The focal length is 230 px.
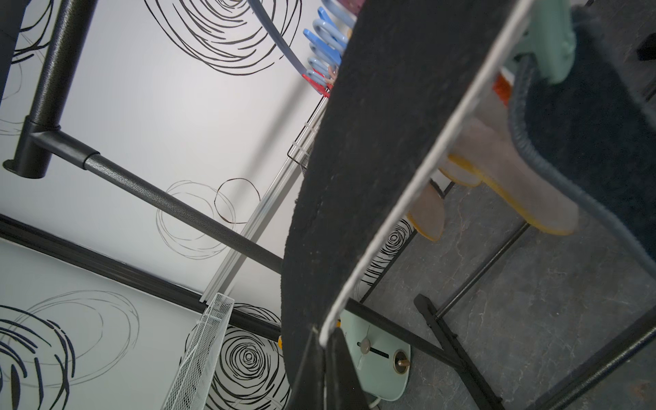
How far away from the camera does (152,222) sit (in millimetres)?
583

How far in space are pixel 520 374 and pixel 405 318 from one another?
0.24 meters

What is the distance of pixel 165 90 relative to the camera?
492 mm

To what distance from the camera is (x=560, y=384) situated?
0.983 feet

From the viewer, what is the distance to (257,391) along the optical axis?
0.57 metres

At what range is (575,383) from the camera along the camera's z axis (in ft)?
0.93

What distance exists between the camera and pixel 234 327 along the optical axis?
678 millimetres

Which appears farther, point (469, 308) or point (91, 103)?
point (91, 103)

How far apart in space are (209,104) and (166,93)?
0.09m

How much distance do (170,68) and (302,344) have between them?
23.46 inches

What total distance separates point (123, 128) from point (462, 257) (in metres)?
0.79

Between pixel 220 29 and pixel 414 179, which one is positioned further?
pixel 220 29

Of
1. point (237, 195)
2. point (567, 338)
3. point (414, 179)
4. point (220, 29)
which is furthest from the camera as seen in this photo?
point (237, 195)

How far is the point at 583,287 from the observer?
0.33 m

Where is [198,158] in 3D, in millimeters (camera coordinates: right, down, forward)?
(-308, -110, 553)

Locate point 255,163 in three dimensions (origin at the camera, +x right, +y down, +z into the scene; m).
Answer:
(-0.178, -0.105, 0.580)

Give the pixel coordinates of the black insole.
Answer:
(372, 160)

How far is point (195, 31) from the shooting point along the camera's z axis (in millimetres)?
467
